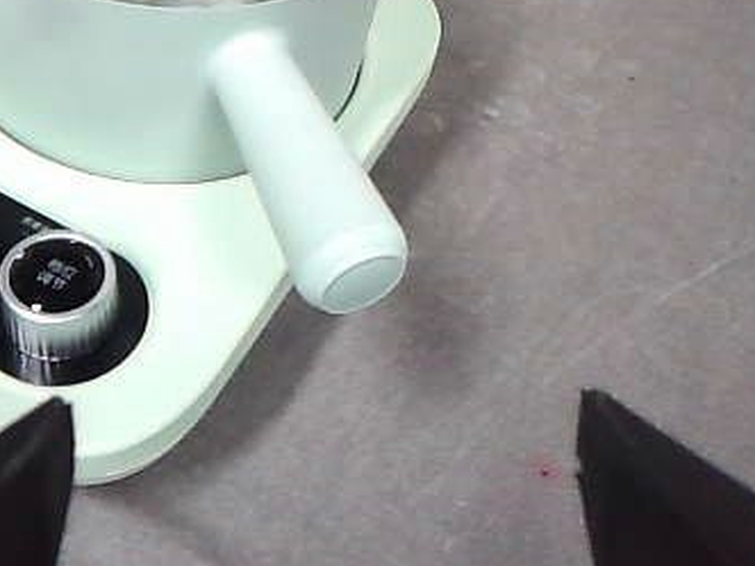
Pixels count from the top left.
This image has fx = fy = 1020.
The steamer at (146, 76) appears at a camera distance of 30.2 cm.
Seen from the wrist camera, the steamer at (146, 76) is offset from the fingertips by 5.3 cm to the left.
